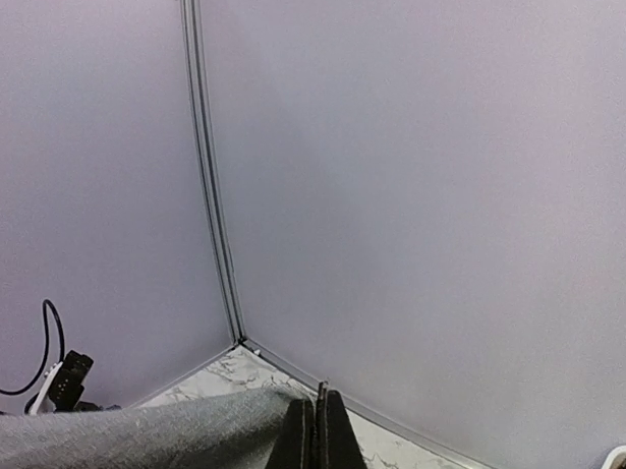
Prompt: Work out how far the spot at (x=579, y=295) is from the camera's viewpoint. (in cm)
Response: Roughly 33.3 centimetres.

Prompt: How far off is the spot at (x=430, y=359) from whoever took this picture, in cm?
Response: Roughly 51.9 centimetres.

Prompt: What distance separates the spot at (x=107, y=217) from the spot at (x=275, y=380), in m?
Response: Roughly 0.511 metres.

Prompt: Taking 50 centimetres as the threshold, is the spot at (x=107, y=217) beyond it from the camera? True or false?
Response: True.

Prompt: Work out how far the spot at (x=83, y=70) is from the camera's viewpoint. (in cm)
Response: Roughly 51.2 centimetres.

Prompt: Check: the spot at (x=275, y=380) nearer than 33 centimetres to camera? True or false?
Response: False.

